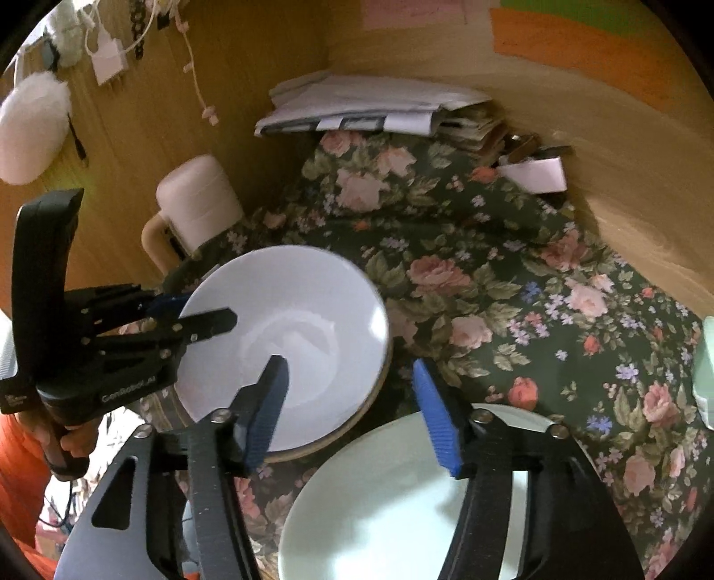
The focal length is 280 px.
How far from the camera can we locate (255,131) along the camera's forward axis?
0.984ft

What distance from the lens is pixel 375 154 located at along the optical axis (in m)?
0.240

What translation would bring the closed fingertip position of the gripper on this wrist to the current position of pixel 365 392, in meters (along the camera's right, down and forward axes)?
(0.007, 0.017, 0.016)

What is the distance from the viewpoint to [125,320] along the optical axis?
0.149m

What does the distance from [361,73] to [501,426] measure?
0.439m

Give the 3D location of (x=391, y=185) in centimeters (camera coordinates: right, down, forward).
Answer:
(4.1, -10.7, 25.2)

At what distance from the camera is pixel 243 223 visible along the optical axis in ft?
0.930

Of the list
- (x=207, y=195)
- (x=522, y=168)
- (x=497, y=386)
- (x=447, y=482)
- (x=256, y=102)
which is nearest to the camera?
(x=447, y=482)

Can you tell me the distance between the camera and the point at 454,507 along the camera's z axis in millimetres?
123

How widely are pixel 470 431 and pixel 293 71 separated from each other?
17.39 inches

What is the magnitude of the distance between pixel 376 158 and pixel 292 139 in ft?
0.582

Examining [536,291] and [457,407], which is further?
[536,291]

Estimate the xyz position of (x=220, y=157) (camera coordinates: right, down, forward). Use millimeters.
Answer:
(-159, -170, 282)

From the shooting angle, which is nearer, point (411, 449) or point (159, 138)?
point (411, 449)

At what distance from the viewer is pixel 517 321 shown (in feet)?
0.662

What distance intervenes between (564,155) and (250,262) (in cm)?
34.7

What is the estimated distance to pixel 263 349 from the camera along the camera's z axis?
20.2cm

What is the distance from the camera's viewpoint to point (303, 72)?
0.306 meters

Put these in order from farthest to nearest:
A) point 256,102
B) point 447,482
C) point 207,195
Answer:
point 256,102 > point 207,195 > point 447,482

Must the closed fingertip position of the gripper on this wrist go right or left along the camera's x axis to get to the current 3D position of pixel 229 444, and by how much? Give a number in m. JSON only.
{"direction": "left", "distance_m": 0.036}

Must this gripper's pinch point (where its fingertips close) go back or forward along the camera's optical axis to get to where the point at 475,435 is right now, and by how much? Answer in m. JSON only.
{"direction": "back", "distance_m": 0.060}

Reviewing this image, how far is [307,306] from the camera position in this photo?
20.6cm

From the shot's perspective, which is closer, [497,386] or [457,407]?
[457,407]

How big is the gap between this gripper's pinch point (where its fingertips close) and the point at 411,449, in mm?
63

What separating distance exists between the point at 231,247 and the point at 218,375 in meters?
0.154

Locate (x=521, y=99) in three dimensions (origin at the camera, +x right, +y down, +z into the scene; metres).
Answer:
(0.192, -0.219, 0.203)

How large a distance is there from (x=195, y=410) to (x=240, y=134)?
0.316 metres
